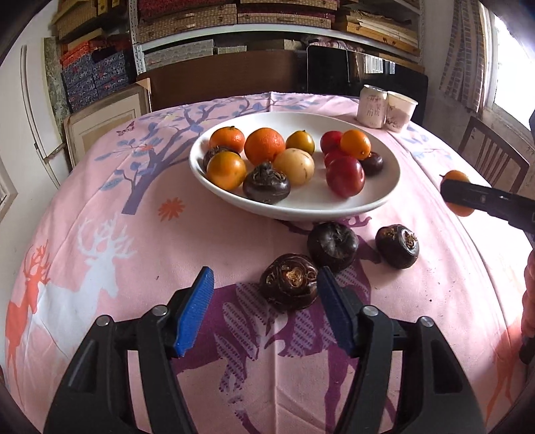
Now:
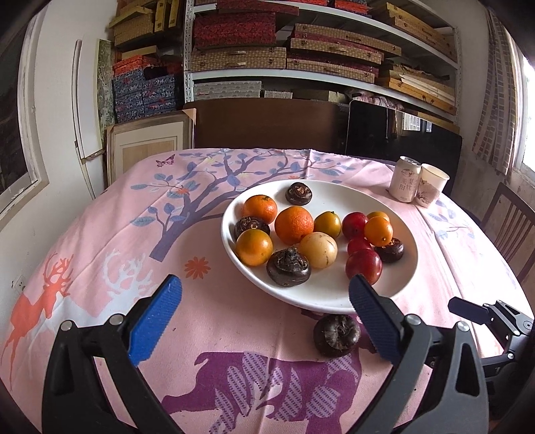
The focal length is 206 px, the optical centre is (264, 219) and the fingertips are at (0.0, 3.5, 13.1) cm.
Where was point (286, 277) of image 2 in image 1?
[265, 193]
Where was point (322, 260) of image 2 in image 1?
[300, 173]
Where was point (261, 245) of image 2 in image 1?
[233, 165]
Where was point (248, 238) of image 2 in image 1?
[218, 161]
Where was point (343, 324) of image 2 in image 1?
[338, 231]
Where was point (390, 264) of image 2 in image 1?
[371, 176]
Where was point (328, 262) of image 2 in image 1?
[306, 175]
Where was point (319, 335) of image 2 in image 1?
[315, 245]
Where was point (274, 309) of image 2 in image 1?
[259, 233]
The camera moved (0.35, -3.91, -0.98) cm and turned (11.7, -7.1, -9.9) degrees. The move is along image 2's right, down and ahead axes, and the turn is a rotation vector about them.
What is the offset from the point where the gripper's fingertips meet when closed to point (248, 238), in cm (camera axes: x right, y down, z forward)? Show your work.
In image 1: (218, 161)
Lens distortion: too large to triangulate
Estimated depth: about 19.9 cm
Right of the camera = (x - centre x) * depth / focal length = (248 - 264) * 19.9 / 206 = -1.5 cm
Down from the camera = (y - centre y) * depth / focal length = (238 - 219) * 19.9 / 206 = 1.8 cm
From the fingertips = (right, down, depth) - fingertips = (-1.5, 1.8, 19.9) - (0.0, 3.5, 13.1) = (-1.5, -1.7, 6.8) cm
Would the fingertips close on that exact spot? no
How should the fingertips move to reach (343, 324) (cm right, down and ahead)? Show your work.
In image 1: (338, 231)
Lens distortion: too large to triangulate
Estimated depth: about 15.1 cm
Right of the camera: about 6.8 cm
Down from the camera: about 9.0 cm
From the fingertips = (right, down, depth) - fingertips = (6.8, 9.0, 15.1) - (0.0, 3.5, 13.1) = (6.8, 5.5, 2.0) cm
Would the fingertips close on that exact spot? no
